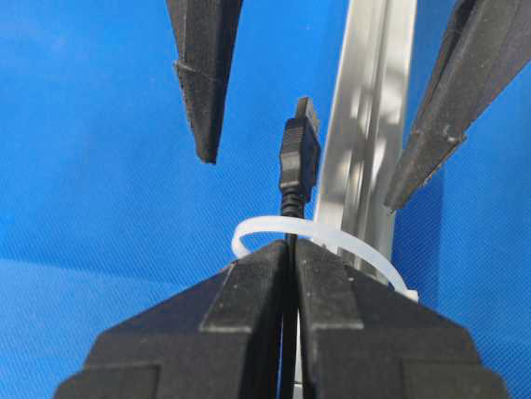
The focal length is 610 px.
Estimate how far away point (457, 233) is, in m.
0.247
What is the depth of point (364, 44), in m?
0.246
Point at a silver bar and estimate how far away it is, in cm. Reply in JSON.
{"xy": [363, 148], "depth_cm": 23.0}
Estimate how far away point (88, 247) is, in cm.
24.4
